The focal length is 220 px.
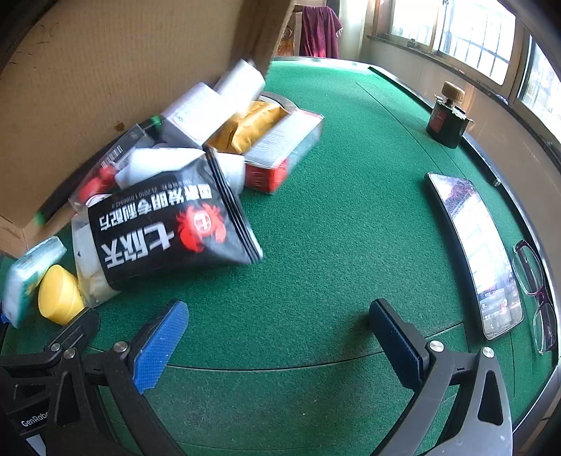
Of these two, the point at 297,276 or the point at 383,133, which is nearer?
the point at 297,276

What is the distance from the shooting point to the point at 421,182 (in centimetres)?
17.4

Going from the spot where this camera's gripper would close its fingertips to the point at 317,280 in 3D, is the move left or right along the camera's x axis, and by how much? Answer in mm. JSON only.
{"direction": "right", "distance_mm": 22}

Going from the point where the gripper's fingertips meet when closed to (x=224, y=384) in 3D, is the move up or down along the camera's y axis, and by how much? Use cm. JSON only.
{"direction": "down", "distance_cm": 4.0}

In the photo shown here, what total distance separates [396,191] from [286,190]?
0.318 ft

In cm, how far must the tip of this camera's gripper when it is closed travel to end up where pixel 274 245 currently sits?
3.3

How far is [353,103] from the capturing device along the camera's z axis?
0.272m

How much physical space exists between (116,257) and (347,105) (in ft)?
1.085

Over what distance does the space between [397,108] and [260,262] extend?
355 mm

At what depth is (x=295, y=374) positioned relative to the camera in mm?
95

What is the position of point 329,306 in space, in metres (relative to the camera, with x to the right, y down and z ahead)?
(0.029, 0.038, 0.115)

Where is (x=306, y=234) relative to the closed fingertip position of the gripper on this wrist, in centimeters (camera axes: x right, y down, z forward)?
(1.8, -3.9, 1.3)

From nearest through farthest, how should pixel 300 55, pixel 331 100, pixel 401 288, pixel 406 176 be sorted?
1. pixel 401 288
2. pixel 406 176
3. pixel 331 100
4. pixel 300 55

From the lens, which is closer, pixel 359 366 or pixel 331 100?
pixel 359 366

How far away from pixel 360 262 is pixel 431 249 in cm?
6.4

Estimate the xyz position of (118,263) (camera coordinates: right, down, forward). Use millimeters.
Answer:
(-85, 14, 92)

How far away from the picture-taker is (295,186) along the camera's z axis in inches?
6.56

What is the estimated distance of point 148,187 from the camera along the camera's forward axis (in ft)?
0.317

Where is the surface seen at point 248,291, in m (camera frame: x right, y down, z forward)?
(-0.017, 0.031, 0.121)

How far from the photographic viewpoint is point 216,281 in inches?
4.91

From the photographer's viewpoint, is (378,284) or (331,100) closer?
(378,284)

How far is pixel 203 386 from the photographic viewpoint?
3.56 inches

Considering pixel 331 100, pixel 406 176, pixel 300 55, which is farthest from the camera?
pixel 300 55

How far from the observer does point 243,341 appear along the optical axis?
0.105 meters

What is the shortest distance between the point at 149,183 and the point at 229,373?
0.354 ft

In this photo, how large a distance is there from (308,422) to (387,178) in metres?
0.195

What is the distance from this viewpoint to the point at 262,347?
104 millimetres
